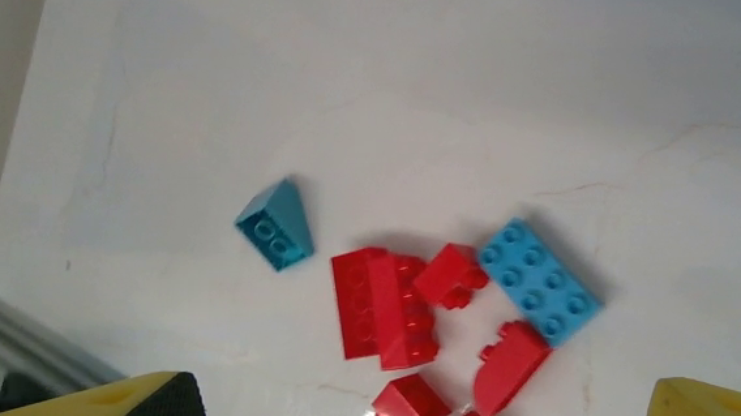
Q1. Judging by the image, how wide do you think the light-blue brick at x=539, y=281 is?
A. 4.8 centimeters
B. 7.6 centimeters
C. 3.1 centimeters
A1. C

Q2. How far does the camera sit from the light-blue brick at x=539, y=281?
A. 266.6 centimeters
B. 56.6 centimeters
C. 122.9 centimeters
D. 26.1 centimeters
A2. D

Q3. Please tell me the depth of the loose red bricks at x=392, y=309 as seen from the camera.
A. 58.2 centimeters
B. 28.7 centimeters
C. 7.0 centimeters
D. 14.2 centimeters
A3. B

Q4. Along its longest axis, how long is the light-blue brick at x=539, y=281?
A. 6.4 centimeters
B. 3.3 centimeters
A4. A

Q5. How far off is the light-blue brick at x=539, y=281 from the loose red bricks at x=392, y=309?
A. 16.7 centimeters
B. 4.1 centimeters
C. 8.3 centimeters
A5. C

